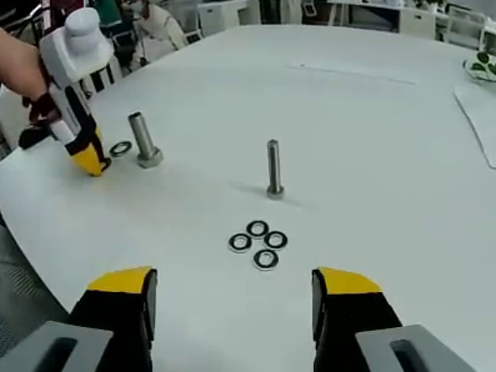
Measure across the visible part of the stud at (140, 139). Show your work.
True size ≈ 7.2 cm
Edges: (128, 115), (154, 167)
Apparent size = sqrt((154 - 128)^2 + (167 - 115)^2) = 58 px
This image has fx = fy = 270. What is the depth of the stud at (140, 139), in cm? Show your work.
Distance = focal length * true size / apparent size = 270 * 7.2 / 58 = 33.5 cm
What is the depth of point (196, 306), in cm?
17.2
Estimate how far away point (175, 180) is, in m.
0.296
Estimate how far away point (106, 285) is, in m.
0.087
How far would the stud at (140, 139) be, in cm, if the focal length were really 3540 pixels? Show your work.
Distance = focal length * true size / apparent size = 3540 * 7.2 / 58 = 439.4 cm
